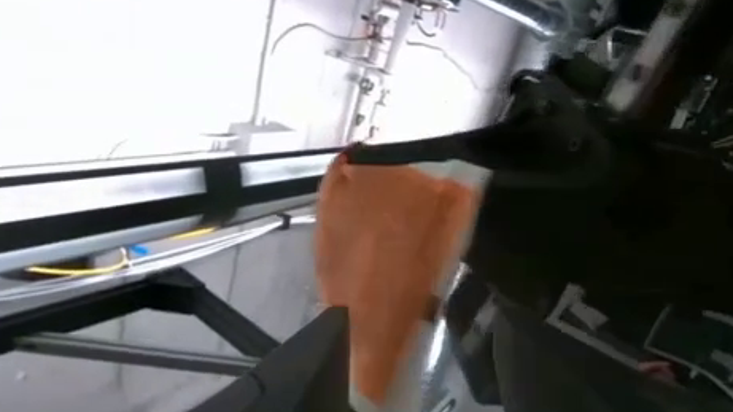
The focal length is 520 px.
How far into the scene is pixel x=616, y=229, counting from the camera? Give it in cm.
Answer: 16.6 cm.
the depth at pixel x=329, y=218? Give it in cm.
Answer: 16.4 cm.
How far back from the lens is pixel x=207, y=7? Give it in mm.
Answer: 1789 mm.
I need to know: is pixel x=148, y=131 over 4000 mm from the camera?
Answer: No.
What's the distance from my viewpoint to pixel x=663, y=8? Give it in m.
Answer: 0.149 m.
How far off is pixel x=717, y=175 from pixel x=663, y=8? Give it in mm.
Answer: 58 mm.
